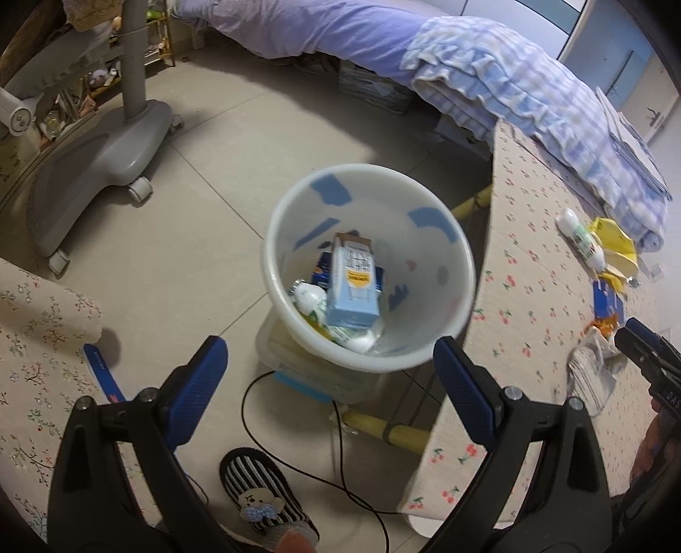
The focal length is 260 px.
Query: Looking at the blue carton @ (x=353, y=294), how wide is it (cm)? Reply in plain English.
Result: Roughly 5.1 centimeters.
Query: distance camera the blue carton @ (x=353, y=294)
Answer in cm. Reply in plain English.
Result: 26.9 centimeters, roughly.
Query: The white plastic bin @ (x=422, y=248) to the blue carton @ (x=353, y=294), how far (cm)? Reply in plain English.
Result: It's about 9.3 centimeters.
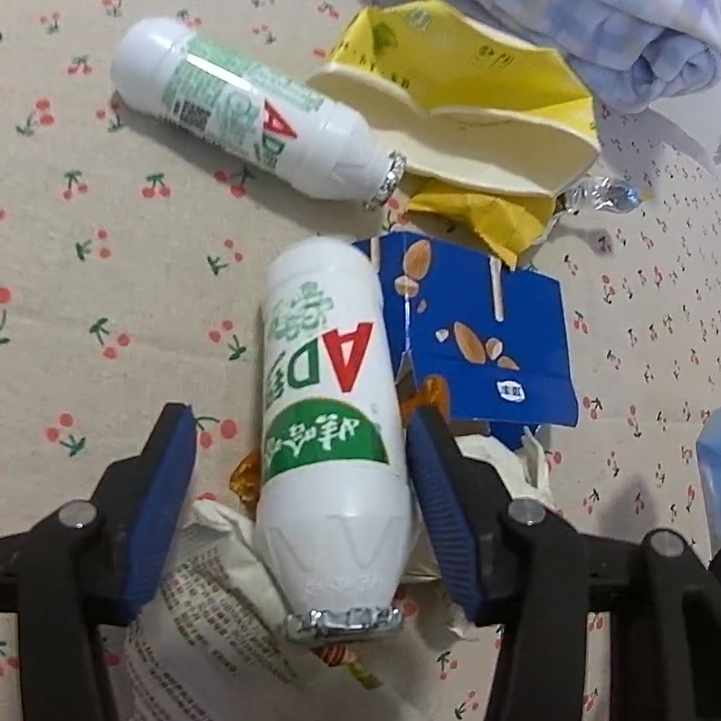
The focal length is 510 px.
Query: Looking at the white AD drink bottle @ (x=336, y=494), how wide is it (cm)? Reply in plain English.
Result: Roughly 3.3 centimeters.
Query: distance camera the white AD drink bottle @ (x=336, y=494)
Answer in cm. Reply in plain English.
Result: 9.8 centimeters, roughly.
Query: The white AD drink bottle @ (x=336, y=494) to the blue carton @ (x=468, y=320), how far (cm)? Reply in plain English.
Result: It's about 10.4 centimeters.
